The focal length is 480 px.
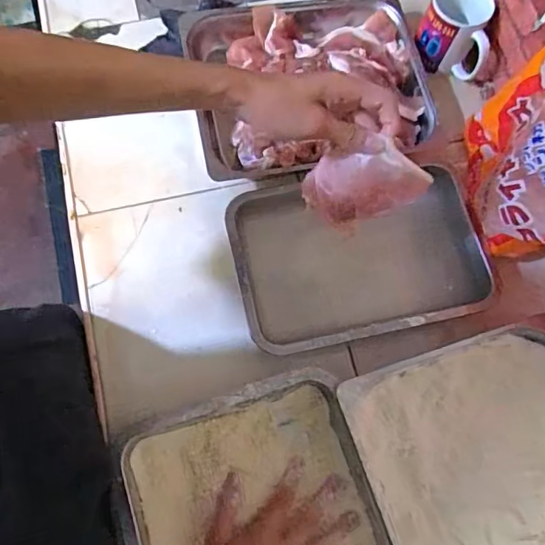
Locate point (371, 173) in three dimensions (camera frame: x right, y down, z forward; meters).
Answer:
(0.093, -0.093, 0.461)

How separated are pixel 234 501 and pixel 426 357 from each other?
25.2 centimetres

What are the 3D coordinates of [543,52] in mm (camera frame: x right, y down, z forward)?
(278, -226, 511)

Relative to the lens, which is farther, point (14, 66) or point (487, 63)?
point (487, 63)

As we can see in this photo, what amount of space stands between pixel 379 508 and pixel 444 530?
7.5cm

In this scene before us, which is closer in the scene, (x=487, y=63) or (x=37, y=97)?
(x=37, y=97)

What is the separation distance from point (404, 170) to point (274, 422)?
0.31 metres

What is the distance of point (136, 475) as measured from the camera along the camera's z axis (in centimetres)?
51.1

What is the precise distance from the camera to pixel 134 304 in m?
0.60

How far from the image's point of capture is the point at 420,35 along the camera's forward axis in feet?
2.30

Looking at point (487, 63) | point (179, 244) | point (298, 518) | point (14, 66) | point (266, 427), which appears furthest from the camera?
point (487, 63)

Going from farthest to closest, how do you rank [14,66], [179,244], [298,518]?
[179,244] > [298,518] > [14,66]

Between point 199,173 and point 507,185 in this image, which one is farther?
point 199,173

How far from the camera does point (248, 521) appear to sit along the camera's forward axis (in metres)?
0.50

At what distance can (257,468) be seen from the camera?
53.0cm

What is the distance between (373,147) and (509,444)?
13.67 inches

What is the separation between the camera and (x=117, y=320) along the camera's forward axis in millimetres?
592

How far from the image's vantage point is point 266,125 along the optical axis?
0.42 meters

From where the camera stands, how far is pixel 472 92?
74.9 centimetres

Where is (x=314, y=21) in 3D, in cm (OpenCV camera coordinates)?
(6.2, -36.9, 71.9)

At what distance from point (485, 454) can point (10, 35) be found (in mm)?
575

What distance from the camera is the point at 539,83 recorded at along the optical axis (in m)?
0.53

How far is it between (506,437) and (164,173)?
51.9 centimetres
